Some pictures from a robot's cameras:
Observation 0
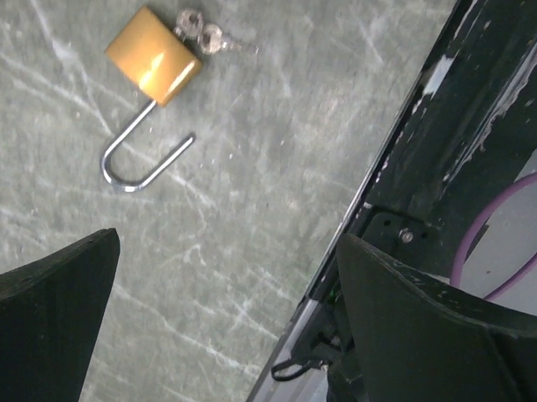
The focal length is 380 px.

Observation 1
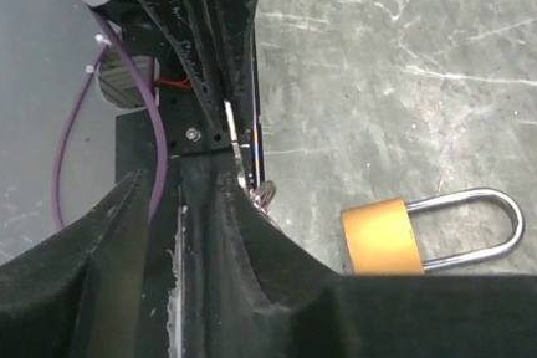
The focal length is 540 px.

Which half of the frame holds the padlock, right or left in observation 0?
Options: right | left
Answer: left
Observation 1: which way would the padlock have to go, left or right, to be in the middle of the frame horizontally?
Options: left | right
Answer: left
